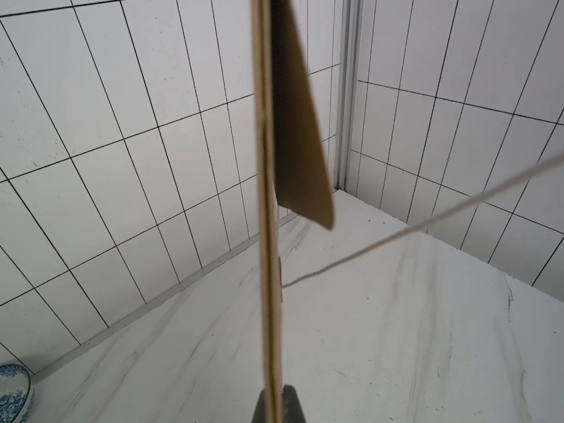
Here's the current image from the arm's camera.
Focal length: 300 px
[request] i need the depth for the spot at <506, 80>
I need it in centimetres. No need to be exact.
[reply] roughly 52 centimetres
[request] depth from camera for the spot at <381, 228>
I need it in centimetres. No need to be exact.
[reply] roughly 70 centimetres
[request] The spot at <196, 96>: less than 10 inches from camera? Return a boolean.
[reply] false
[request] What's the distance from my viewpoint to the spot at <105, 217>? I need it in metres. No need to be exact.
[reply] roughly 0.47 metres
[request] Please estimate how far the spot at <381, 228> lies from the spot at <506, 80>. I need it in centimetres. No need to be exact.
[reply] roughly 33 centimetres
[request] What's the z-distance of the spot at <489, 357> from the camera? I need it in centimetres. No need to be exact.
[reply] roughly 47 centimetres
